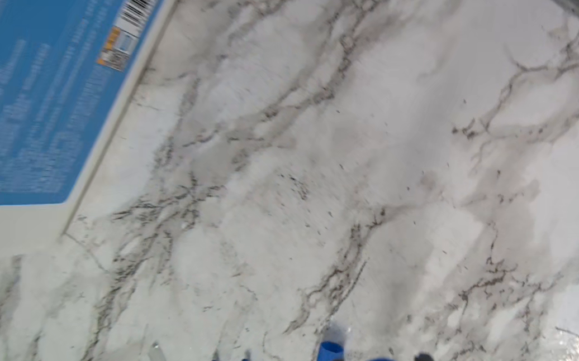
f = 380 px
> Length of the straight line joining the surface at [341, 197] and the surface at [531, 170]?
Close to 11.6 cm.
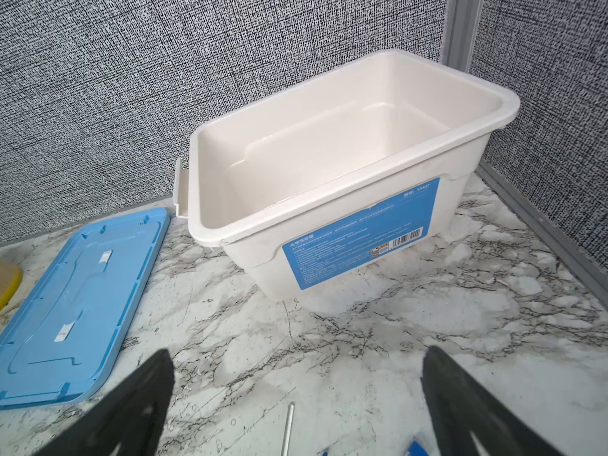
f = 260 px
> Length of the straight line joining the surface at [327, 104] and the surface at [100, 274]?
Close to 49.5 cm.
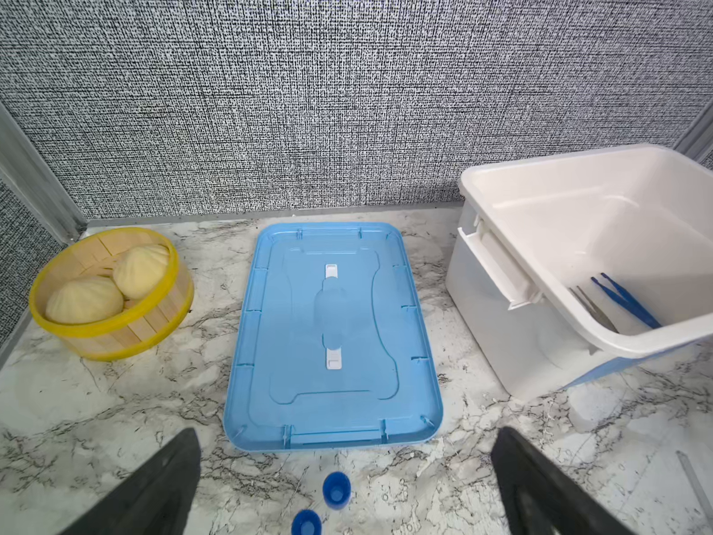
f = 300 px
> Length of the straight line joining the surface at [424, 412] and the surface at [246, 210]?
Close to 46.4 cm.
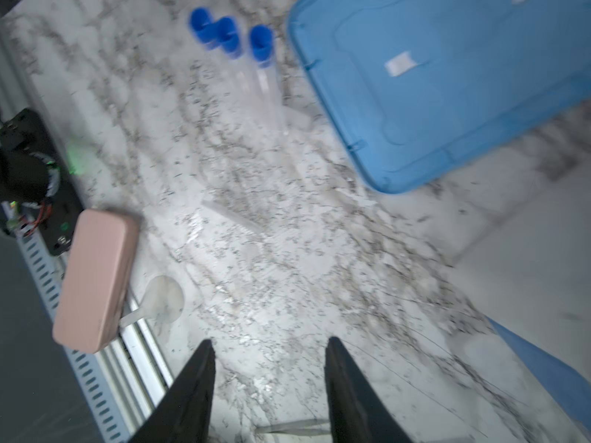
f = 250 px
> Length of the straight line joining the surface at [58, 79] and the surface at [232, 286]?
Close to 37.8 cm.
